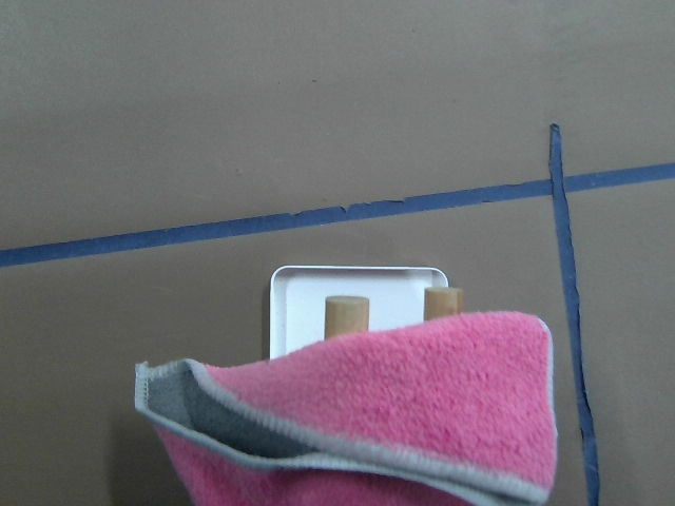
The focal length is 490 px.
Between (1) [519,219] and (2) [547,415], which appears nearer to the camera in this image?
(2) [547,415]

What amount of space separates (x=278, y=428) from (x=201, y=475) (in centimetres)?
3.6

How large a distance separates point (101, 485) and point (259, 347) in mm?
127

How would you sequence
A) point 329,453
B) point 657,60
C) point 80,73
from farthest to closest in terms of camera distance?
1. point 657,60
2. point 80,73
3. point 329,453

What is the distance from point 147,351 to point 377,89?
0.211 meters

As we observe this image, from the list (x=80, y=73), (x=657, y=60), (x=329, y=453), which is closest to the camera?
(x=329, y=453)

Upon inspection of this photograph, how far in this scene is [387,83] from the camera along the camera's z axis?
299mm

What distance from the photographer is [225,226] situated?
0.970 ft

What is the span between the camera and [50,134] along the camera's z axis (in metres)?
0.288

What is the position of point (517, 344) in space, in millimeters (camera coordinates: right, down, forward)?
(61, 30, 166)

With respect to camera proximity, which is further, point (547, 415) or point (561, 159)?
point (561, 159)

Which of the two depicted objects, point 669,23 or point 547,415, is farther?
point 669,23

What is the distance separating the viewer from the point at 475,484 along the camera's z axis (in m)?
0.156

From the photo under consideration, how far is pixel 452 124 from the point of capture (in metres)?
0.302

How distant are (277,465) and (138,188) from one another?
0.197 metres

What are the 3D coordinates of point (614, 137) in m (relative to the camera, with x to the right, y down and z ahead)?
(0.174, -0.075, 0.308)

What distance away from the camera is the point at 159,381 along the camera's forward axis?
0.200 meters

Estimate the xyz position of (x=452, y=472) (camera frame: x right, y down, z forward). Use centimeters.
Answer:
(3.6, 6.8, 15.3)

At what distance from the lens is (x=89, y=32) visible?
28.8cm

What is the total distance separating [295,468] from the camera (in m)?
0.159

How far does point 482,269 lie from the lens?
0.305 m

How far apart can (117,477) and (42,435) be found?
0.051 m

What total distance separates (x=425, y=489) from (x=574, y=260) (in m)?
0.207
